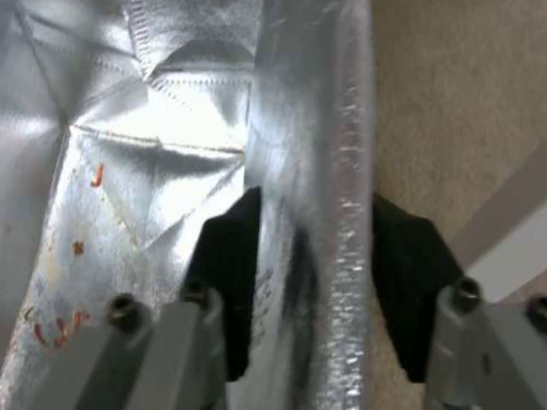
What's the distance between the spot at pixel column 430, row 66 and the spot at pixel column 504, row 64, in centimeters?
11.7 cm
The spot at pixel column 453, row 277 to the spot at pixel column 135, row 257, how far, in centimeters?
29.1 cm
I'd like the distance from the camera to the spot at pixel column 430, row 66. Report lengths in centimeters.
46.3 cm
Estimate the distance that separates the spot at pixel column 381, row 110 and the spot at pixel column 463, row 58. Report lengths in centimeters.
15.6 cm
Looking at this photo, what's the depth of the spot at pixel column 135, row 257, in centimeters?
32.3 cm
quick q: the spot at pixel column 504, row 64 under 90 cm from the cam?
Yep
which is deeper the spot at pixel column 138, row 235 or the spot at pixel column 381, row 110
The spot at pixel column 381, row 110
